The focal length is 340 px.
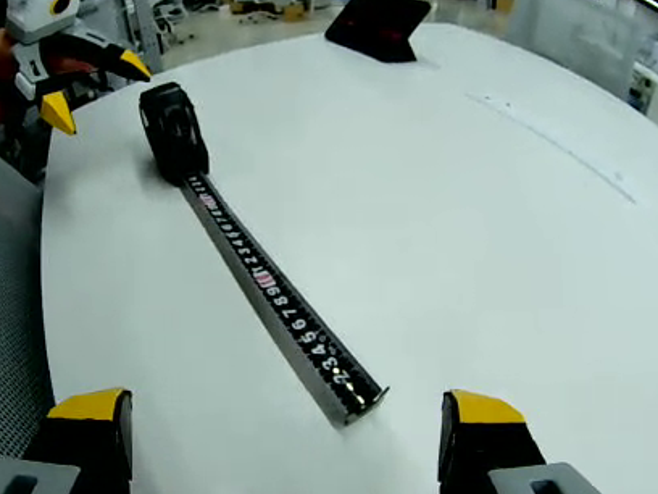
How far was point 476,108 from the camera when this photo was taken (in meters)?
0.406

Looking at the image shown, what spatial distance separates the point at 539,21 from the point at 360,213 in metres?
1.127

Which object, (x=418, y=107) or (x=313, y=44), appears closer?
(x=418, y=107)

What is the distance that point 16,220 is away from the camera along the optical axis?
0.243 metres

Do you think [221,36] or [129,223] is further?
[221,36]

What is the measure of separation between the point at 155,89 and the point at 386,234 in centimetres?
25.6

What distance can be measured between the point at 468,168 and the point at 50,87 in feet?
1.359

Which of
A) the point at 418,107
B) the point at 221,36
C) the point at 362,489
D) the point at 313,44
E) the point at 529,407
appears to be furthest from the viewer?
the point at 221,36

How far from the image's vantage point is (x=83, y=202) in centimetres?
28.8

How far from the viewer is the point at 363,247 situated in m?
0.239

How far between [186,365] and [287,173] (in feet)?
0.636

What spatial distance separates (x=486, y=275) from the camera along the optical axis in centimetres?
22.3

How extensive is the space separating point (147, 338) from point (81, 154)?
1.100ft

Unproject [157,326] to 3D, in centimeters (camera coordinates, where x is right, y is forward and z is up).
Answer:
(-10.7, 19.2, -5.2)

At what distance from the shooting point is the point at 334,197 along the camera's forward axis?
27.8 cm

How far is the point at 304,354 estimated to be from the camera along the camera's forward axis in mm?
182

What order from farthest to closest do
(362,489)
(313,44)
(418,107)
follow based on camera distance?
(313,44), (418,107), (362,489)

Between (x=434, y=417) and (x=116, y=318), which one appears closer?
(x=434, y=417)

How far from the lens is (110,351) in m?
0.177

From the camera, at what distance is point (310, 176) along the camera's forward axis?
0.302 metres

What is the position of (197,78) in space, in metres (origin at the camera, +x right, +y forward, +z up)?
(-0.227, 0.518, 0.298)

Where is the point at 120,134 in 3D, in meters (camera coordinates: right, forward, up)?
(-0.286, 0.389, 0.153)
